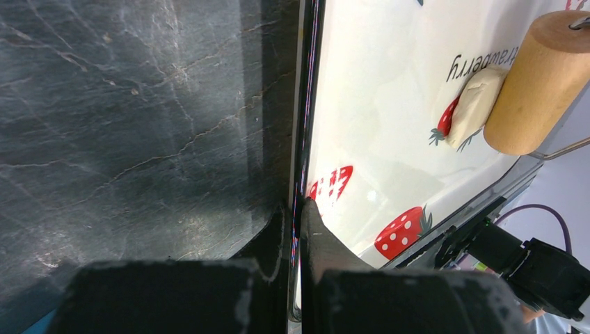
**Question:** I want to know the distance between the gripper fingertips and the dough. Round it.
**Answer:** 15 centimeters

